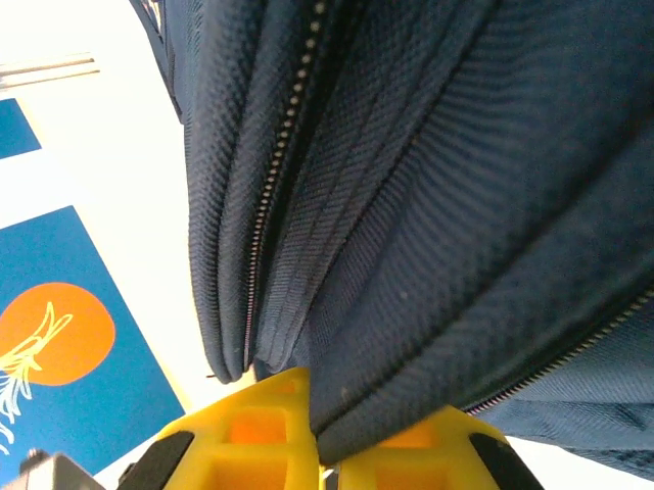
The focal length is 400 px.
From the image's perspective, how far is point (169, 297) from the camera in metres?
0.725

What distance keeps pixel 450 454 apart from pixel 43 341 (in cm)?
74.0

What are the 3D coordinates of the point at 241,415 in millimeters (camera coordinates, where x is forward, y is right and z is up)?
(70, -14, -30)

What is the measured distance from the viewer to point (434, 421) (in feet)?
0.220

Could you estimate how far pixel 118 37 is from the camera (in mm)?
547

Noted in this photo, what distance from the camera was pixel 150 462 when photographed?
5.6 cm

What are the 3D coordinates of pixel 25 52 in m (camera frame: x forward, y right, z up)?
(0.642, -0.483, 0.309)

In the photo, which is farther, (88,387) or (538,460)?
(88,387)

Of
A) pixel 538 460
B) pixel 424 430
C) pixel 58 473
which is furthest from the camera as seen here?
pixel 538 460

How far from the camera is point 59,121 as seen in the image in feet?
2.311

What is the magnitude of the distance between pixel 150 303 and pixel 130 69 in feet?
1.262

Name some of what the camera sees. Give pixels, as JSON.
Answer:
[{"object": "closed zipper track", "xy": [268, 194]}]

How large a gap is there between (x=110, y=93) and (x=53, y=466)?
0.770 m

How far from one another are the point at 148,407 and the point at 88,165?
1.435ft

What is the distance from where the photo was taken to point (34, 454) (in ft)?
0.533

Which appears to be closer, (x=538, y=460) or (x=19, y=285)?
(x=538, y=460)

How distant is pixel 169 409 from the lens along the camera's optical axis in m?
0.687

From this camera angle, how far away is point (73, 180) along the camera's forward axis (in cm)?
69.4
